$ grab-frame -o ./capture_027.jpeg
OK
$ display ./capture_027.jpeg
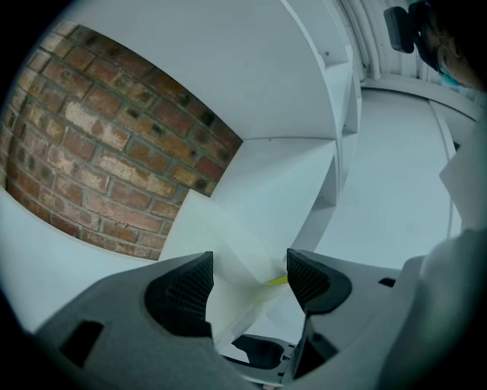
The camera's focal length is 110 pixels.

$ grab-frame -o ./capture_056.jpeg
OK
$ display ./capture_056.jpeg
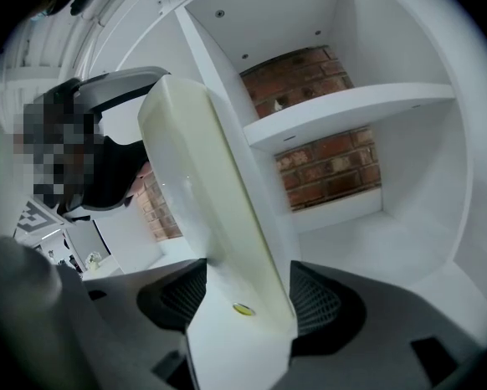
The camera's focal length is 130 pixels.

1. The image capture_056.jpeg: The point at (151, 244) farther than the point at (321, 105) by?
48.3 cm
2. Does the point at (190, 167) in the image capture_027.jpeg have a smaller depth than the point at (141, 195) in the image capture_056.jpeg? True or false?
true
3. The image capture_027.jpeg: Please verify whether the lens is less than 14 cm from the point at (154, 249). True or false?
false
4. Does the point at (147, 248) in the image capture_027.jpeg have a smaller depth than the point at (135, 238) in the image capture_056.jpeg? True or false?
true
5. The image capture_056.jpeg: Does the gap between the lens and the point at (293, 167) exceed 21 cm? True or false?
true
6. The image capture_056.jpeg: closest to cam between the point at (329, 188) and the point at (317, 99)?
the point at (317, 99)
